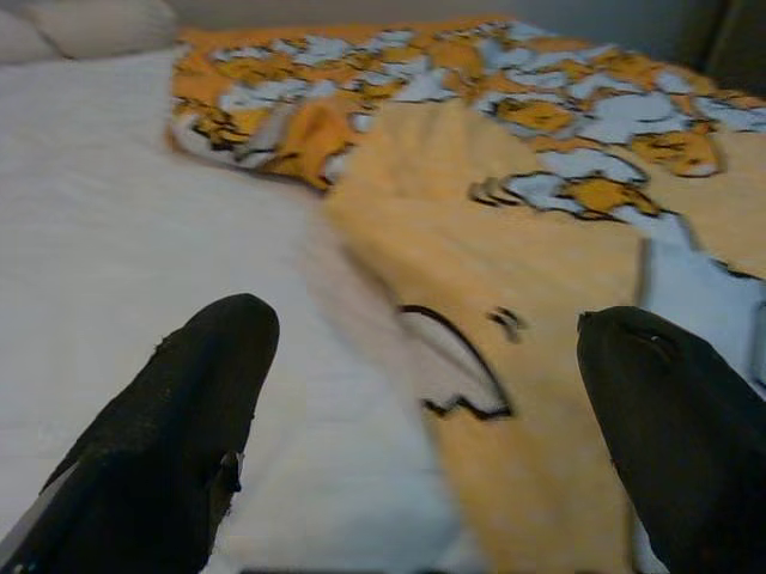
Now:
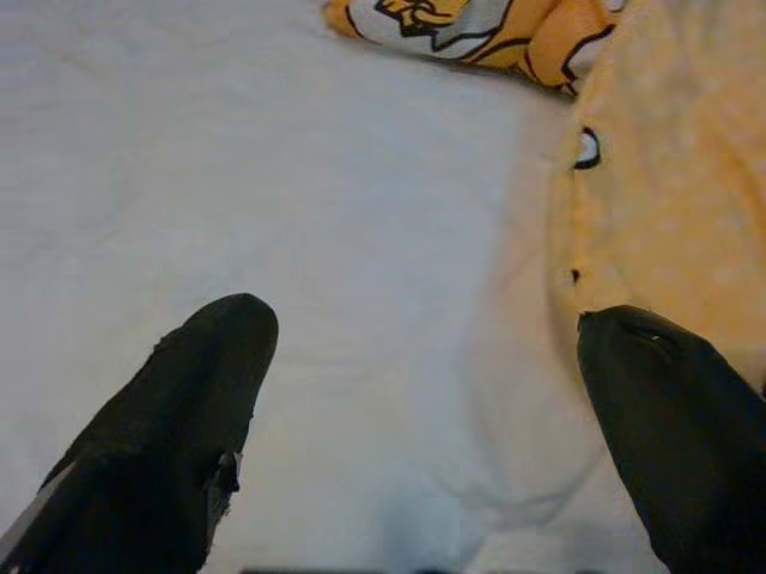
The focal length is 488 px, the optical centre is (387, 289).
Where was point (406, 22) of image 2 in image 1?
[214, 140]
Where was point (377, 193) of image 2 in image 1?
[150, 278]
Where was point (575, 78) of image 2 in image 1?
[330, 184]
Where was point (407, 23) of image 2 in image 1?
[215, 140]
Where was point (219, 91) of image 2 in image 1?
[48, 196]
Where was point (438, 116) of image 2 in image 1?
[226, 214]
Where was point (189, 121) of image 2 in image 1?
[10, 222]
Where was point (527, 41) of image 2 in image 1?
[298, 155]
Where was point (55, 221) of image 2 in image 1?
out of view
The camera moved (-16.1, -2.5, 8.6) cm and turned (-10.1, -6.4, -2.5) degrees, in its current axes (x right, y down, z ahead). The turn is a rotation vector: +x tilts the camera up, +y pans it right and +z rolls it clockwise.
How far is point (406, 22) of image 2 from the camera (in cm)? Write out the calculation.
Same point in image 1: (214, 140)
Lens distortion: small
With the camera's turn undone = (214, 140) rotated by (10.1, 6.4, 2.5) degrees = (272, 40)
Shift in x = 272 − 406 = -134 px
Pixels from centre = 272 − 387 = -115 px
Depth = (focal length × move right − pixels from centre × move ahead) ÷ shift = (488 × (-16.1) − (-115) × 8.6) ÷ (-134) = (-7856.8 − (-989)) ÷ (-134) = -6867.8 ÷ (-134) = 51.3 cm
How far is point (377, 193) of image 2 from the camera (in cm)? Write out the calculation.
Same point in image 1: (150, 278)
Lens distortion: small
With the camera's turn undone = (150, 278) rotated by (10.1, 6.4, 2.5) degrees = (213, 184)
Shift in x = 213 − 377 = -164 px
Pixels from centre = 213 − 387 = -174 px
Depth = (focal length × move right − pixels from centre × move ahead) ÷ shift = (488 × (-16.1) − (-174) × 8.6) ÷ (-164) = (-7856.8 − (-1496.4)) ÷ (-164) = -6360.4 ÷ (-164) = 38.8 cm
